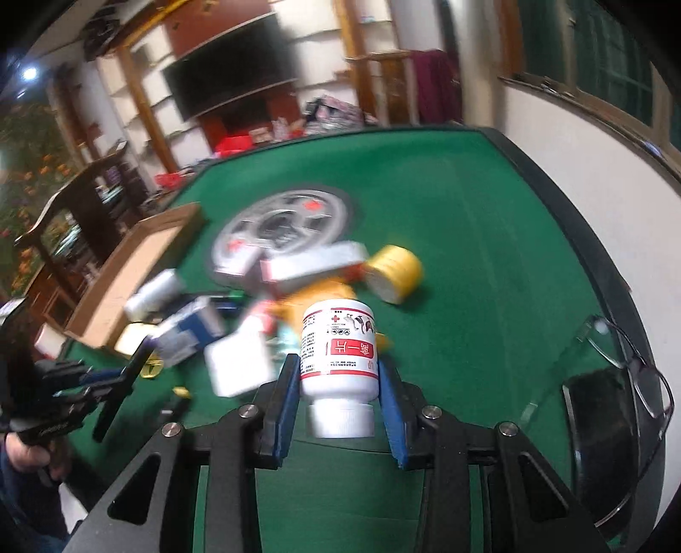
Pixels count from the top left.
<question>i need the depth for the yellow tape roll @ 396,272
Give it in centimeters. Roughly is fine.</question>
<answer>About 21 cm.</answer>
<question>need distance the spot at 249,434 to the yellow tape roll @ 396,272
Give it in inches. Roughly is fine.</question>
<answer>They're about 7 in apart.</answer>
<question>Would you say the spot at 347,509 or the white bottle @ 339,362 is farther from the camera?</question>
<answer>The farther one is the spot at 347,509.</answer>
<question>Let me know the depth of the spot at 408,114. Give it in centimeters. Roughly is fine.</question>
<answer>It's about 101 cm away.</answer>
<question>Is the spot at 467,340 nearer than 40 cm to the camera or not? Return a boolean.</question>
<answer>True</answer>
